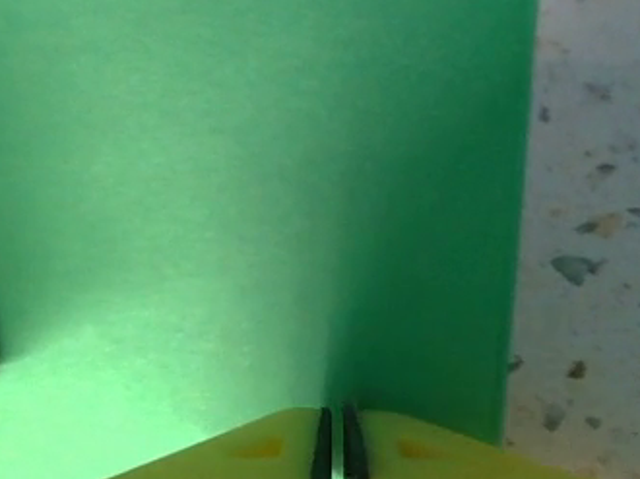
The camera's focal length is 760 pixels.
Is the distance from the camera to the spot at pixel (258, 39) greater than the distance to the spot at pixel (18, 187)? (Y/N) N
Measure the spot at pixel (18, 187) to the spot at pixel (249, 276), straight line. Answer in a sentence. My estimate is 3.4 cm.
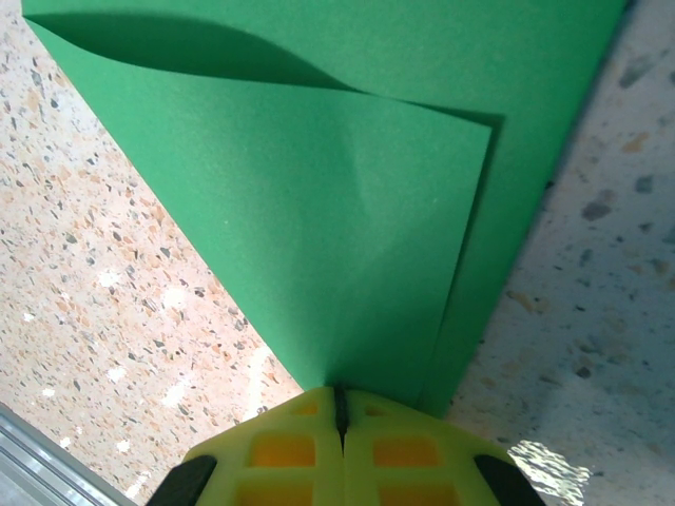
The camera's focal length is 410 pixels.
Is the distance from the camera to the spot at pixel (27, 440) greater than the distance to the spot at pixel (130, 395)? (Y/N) Y
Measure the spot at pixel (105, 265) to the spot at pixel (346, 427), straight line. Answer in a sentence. My estimate is 8.1 cm.
